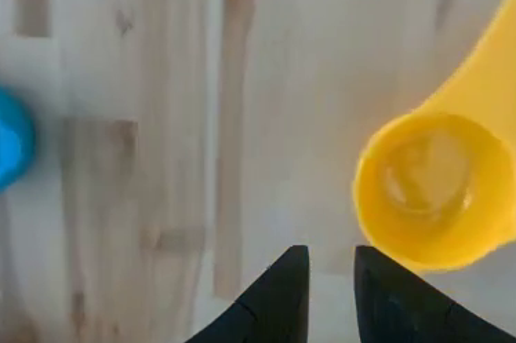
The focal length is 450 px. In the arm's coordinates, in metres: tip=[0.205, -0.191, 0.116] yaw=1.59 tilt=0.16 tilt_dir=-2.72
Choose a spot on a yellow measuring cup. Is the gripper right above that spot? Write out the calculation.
Yellow measuring cup: pixel (444, 159)
Where the gripper would land: (332, 178)
Offset right in the picture: about 0.056 m
Offset up in the picture: about 0.011 m
Picture right, in the arm's axes = (cos(yaw), sin(yaw)) = (cos(1.59), sin(1.59)) = (-0.019, 1.000)
Picture up, in the arm's axes = (-sin(yaw), cos(yaw)) = (-1.000, -0.019)
Move = offset right * picture right + offset up * picture up = 0.056 * (-0.019, 1.000) + 0.011 * (-1.000, -0.019) = (-0.012, 0.056) m
New position = tip + move = (0.205, -0.191) + (-0.012, 0.056) = (0.193, -0.135) m
Distance to move = sqrt((-0.012)^2 + 0.056^2) = 0.057 m
Lined up (within 0.02 m)? 0.057 >= 0.02, so no
